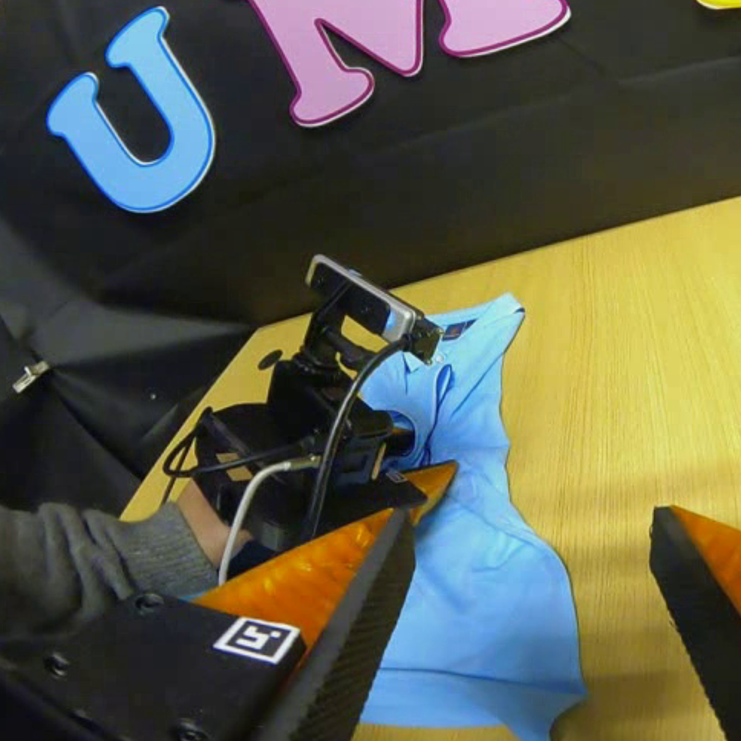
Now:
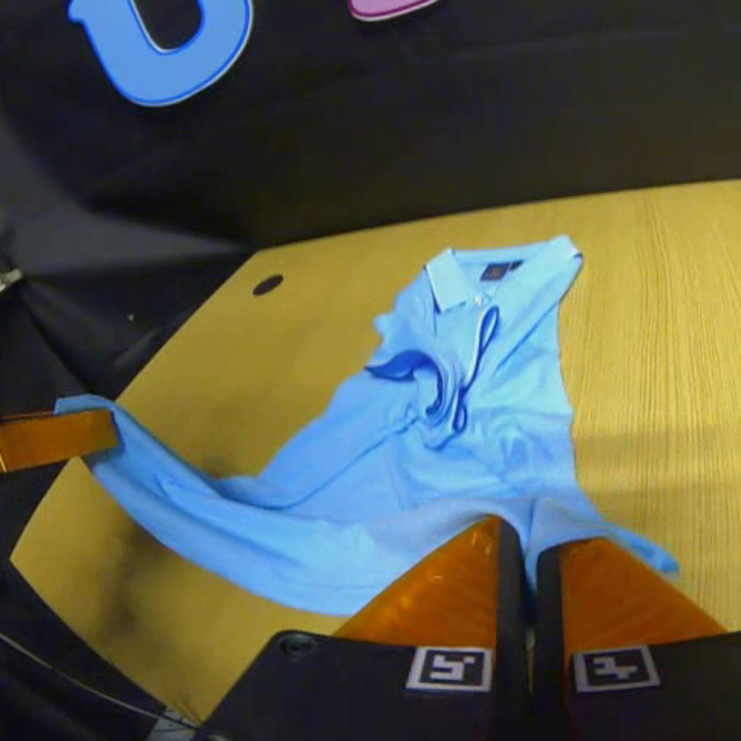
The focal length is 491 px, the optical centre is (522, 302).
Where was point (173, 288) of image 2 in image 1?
[187, 367]
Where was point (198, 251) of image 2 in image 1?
[204, 334]
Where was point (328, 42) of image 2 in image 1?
[281, 146]
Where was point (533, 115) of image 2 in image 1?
[468, 188]
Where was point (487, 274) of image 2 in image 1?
[446, 335]
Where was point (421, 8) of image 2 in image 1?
[352, 111]
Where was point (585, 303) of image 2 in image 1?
[525, 353]
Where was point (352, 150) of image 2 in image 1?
[322, 236]
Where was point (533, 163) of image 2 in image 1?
[477, 228]
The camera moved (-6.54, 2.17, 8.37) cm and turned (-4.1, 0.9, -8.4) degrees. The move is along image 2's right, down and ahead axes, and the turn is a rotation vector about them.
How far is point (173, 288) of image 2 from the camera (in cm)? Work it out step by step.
Same point in image 1: (187, 367)
Lens distortion: too large to triangulate
Depth ≈ 72.8 cm
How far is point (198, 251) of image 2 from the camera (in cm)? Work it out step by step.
Same point in image 1: (204, 334)
Lens distortion: too large to triangulate
Depth ≈ 72.2 cm
